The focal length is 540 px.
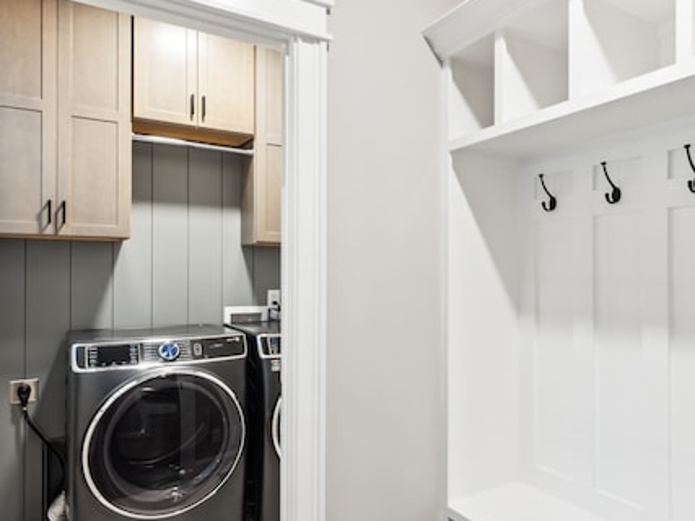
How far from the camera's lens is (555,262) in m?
1.84

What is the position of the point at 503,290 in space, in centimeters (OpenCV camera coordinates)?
(58, 11, 195)

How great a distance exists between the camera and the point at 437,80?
6.18ft

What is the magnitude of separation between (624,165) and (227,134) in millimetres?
1894

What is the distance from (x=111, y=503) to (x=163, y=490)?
0.20 m

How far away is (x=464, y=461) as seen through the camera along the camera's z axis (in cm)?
186

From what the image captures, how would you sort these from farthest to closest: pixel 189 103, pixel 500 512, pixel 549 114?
pixel 189 103, pixel 500 512, pixel 549 114

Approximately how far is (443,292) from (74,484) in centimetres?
163

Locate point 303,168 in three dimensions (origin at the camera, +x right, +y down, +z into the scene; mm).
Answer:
(-123, -268, 1598)

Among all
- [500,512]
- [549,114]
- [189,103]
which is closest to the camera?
[549,114]

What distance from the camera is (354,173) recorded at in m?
1.71

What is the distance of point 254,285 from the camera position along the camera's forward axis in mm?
3137

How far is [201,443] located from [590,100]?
2078mm

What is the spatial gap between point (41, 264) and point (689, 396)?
273cm

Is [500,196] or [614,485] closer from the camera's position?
[614,485]

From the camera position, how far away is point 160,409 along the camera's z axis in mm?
2367

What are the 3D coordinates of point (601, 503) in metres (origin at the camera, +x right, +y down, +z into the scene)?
(0.81, 0.78, 1.65)

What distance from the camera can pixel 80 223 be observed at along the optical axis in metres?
2.44

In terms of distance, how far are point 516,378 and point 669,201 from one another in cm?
84

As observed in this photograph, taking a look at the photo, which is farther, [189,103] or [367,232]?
[189,103]

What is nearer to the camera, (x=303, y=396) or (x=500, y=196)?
(x=303, y=396)

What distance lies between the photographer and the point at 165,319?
2925 millimetres

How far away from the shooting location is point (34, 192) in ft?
7.71
